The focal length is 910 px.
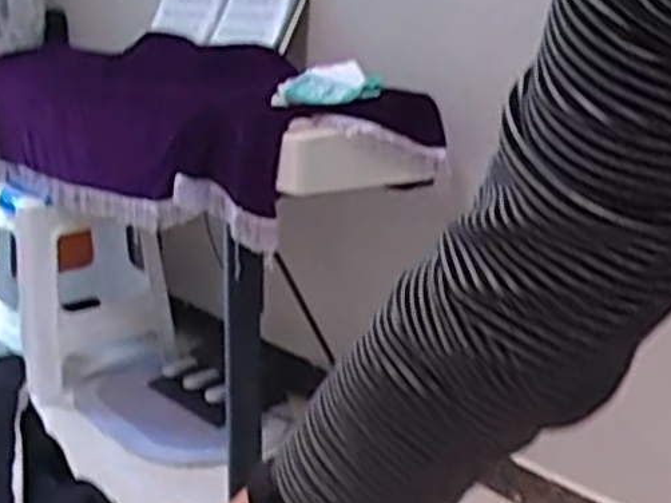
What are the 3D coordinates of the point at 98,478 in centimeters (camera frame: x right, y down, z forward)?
(-47.2, 45.2, 179.6)

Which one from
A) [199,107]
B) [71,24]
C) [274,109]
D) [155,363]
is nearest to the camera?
[274,109]

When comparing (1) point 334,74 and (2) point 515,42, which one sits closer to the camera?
(1) point 334,74

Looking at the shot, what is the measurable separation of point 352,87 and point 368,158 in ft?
0.44

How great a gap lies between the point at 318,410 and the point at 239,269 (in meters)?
1.04

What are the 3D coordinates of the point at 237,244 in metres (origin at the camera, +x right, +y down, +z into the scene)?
(-0.159, -0.012, 1.474)

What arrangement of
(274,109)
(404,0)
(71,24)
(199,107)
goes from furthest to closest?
1. (71,24)
2. (404,0)
3. (199,107)
4. (274,109)

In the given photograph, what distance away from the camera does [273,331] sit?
2033 mm

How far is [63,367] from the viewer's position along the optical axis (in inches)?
81.16

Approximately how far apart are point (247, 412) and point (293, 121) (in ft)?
1.75

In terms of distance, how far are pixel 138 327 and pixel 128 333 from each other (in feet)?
0.09

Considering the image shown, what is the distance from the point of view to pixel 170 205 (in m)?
1.59

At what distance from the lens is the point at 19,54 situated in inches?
87.20

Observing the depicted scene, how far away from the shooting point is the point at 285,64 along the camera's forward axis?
1883 mm

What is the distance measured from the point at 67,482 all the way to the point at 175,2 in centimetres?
157.6

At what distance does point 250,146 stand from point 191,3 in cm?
81.2

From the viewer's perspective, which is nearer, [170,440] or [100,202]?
[100,202]

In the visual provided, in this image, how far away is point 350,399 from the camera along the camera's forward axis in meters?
0.44

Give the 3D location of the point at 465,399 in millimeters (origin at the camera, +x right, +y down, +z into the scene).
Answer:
(53, 61, 381)

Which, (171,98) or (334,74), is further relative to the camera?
(171,98)

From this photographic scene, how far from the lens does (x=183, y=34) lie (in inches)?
81.93

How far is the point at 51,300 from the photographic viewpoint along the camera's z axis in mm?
1979

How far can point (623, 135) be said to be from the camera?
297 millimetres
